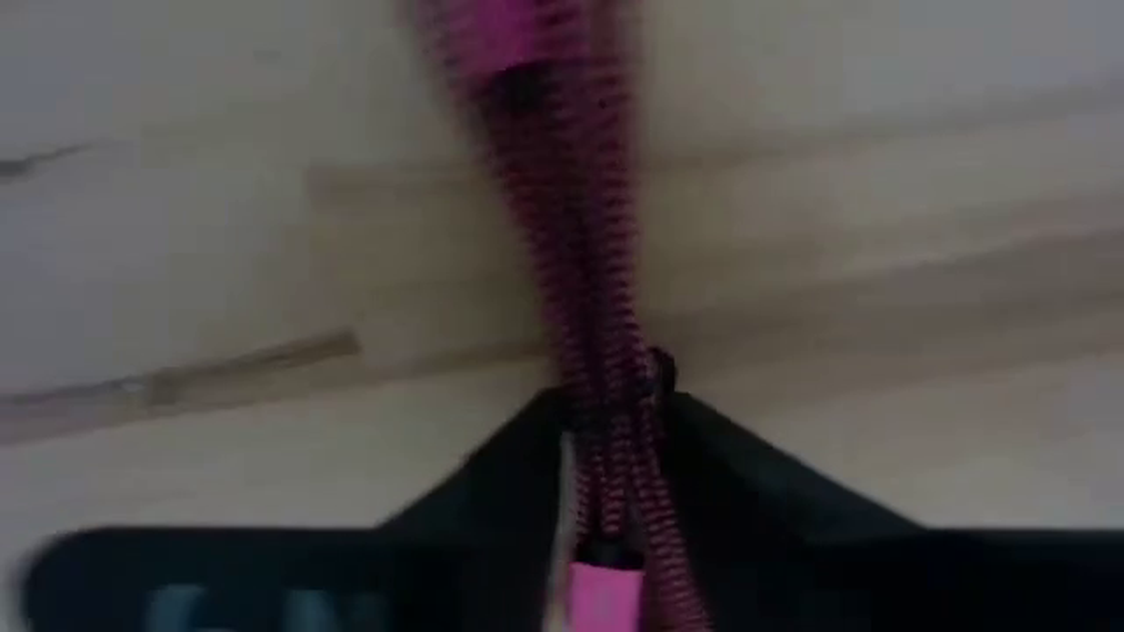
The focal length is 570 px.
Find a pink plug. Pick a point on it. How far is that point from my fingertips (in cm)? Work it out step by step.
Where the fingertips would meet: at (618, 420), depth ≈ 11.0 cm
Pink plug: at (598, 594), depth ≈ 10.3 cm
Ahead = object depth − fingertip depth = 10.3 − 11.0 = -0.7 cm
Right of the fingertips ≈ -0.4 cm
Down from the fingertips ≈ 3.1 cm
Total distance = √(ahead² + right² + down²) = √((-0.7)² + (-0.4)² + 3.1²) = 3.2 cm
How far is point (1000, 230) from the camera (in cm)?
10.2
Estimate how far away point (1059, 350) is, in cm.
11.2
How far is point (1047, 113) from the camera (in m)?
0.094
